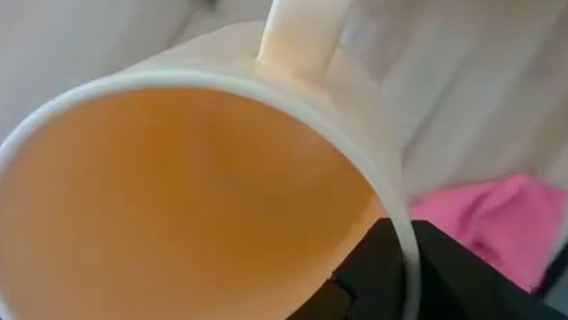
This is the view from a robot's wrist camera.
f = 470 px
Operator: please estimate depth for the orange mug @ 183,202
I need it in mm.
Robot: Approximately 155 millimeters.
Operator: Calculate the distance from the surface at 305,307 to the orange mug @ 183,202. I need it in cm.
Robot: Looks like 9.6 centimeters.
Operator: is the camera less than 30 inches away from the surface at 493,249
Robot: Yes.
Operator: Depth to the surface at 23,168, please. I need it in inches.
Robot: Somewhere near 3.9 inches.
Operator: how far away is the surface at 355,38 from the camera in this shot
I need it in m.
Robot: It's 0.350 meters away.
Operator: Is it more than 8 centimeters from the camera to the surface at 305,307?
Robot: No.
